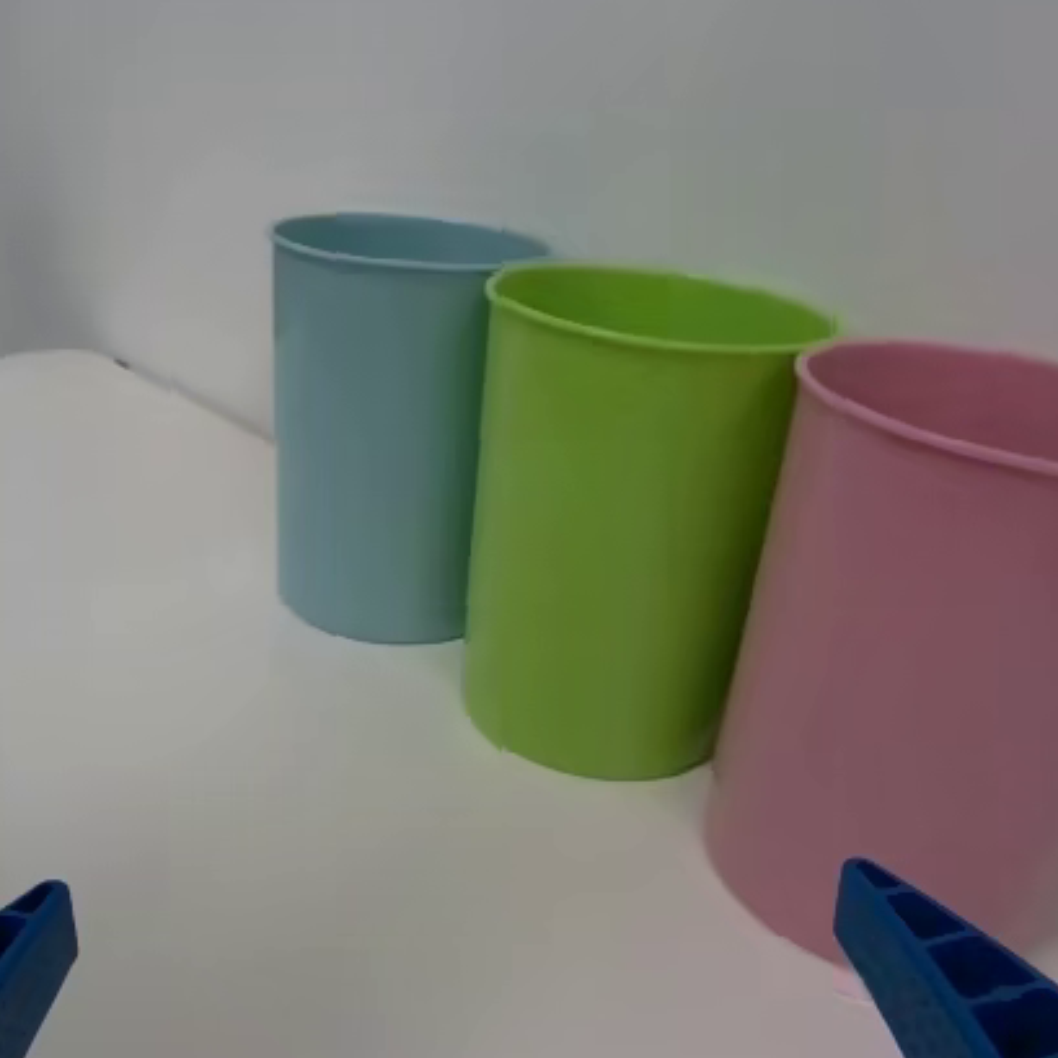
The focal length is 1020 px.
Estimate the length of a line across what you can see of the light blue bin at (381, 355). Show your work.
True size ≈ 26.9 cm
Opposite edges: (330, 631), (413, 217)
Size in pixels = √((413 - 330)² + (631 - 217)²) = 422 px
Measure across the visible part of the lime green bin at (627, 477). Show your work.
True size ≈ 26.8 cm
Opposite edges: (565, 769), (667, 275)
Size in pixels = √((667 - 565)² + (769 - 275)²) = 504 px
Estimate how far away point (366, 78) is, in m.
0.687
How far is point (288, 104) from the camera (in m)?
0.753
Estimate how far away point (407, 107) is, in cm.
67.0
